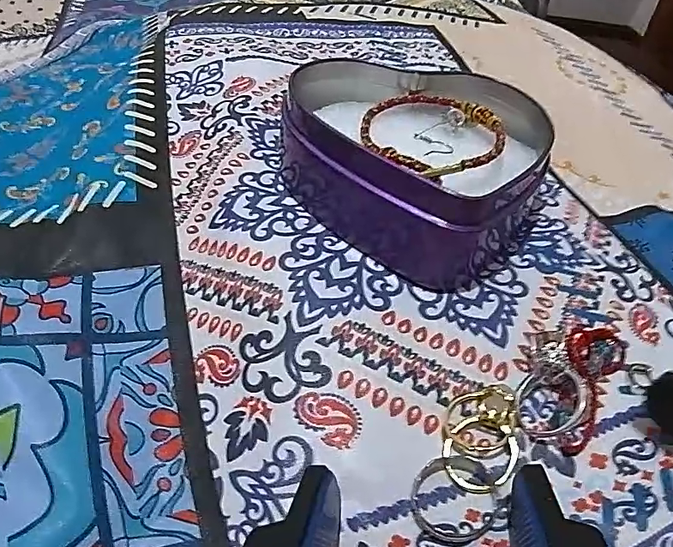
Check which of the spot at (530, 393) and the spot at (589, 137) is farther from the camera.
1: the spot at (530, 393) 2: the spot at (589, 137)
2
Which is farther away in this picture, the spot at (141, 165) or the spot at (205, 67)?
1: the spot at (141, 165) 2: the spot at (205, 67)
2
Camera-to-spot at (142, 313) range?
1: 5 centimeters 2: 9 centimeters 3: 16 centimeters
3
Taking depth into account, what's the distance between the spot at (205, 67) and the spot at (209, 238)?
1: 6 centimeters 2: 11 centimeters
2
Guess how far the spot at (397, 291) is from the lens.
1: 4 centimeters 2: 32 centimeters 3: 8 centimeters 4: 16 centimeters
4
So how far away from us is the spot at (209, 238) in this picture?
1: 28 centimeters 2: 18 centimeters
2
